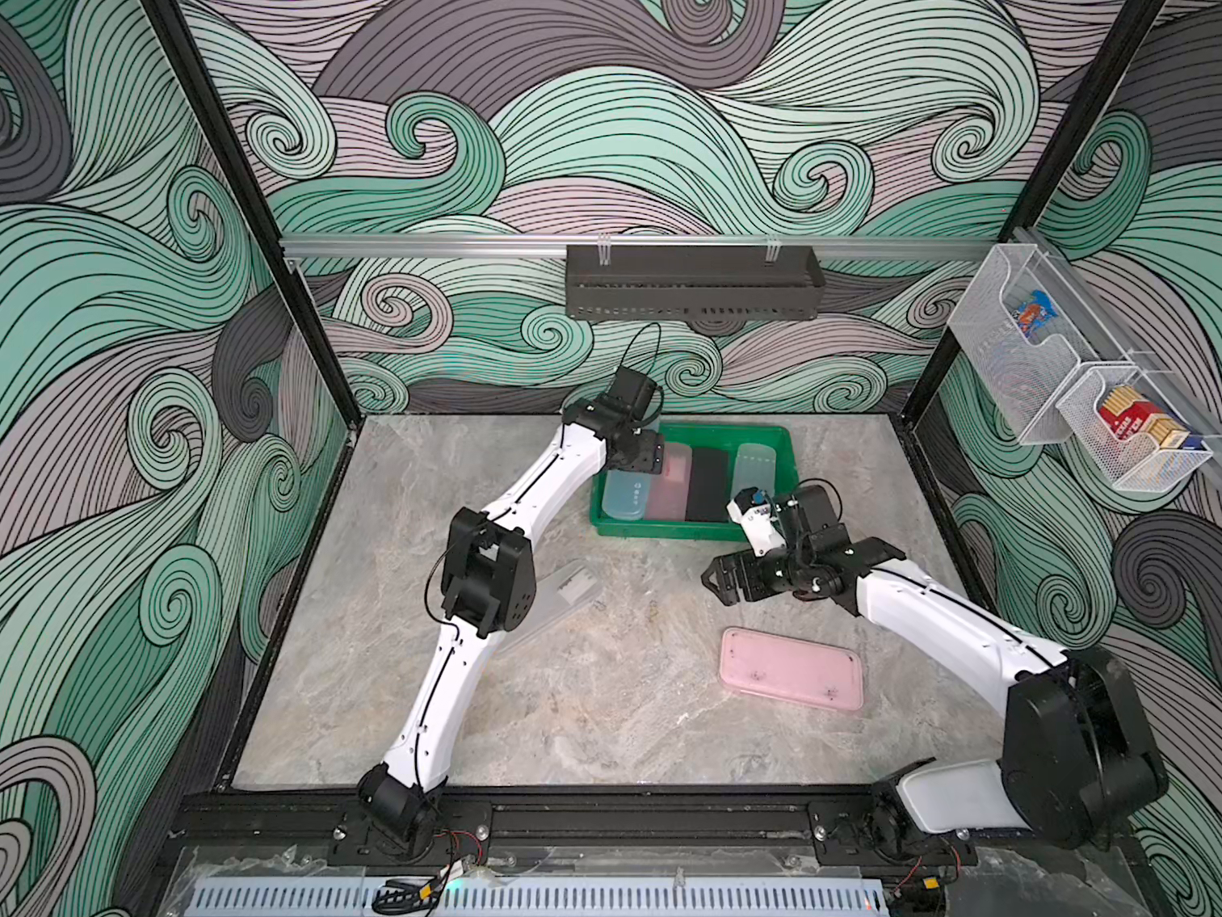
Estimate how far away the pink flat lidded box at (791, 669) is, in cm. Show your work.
Opposite edges: (717, 655), (865, 683)
Physical span: about 21.4 cm
Span in pixels = sqrt((865 - 717)^2 + (683 - 655)^2) = 151 px
Focal length: about 590 px
Distance from the camera = focal length * physical span / span in pixels = 590 * 21.4 / 151 = 83.6 cm
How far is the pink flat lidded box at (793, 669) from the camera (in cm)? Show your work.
Opposite edges: (787, 700), (799, 638)
Physical span: about 9.4 cm
Span in pixels = sqrt((799 - 787)^2 + (700 - 638)^2) = 63 px
Distance from the camera = focal length * physical span / span in pixels = 590 * 9.4 / 63 = 88.0 cm
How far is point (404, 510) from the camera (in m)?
1.088
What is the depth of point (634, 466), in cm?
92.1
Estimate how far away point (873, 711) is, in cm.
85.1
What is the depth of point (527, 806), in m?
0.777
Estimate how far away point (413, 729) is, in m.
0.650
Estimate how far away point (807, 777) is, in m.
0.799
